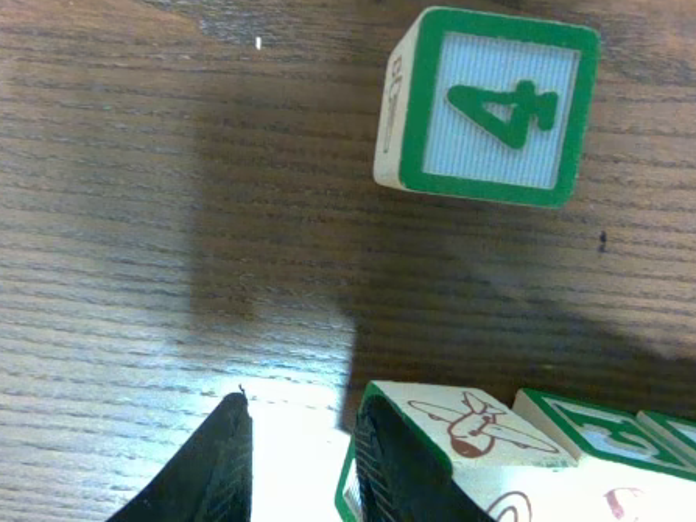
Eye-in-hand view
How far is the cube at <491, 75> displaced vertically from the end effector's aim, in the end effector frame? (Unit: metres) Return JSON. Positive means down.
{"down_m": -0.061}
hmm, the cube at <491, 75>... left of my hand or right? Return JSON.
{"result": "right"}
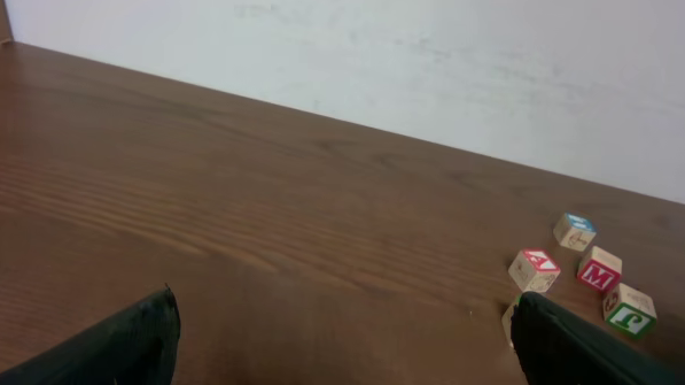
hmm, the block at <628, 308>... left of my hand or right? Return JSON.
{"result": "right"}
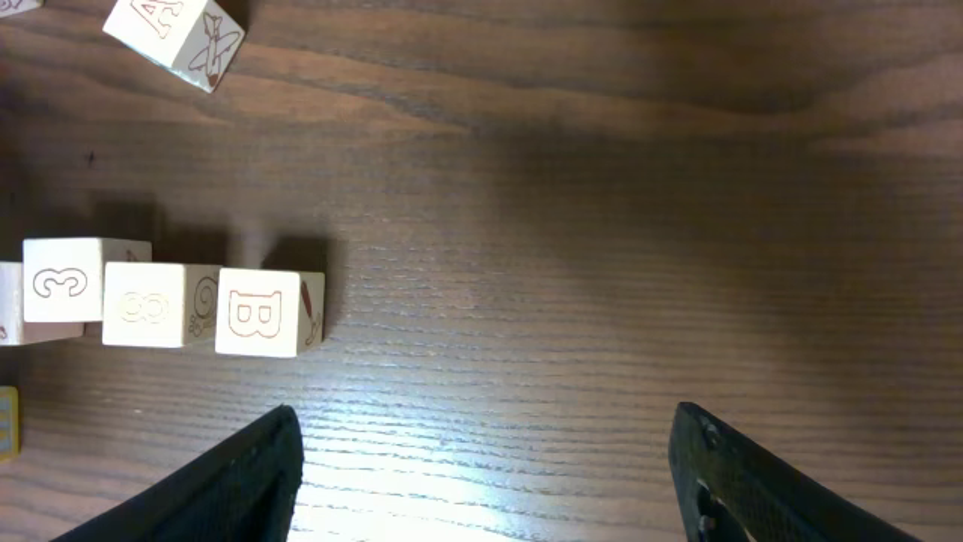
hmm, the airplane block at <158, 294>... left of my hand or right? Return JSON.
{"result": "left"}
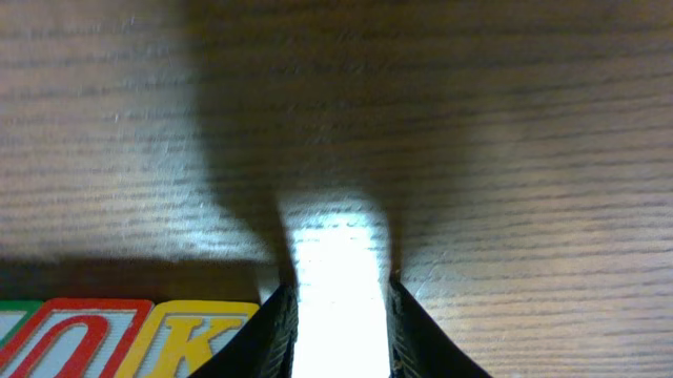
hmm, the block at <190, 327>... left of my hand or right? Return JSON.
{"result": "left"}
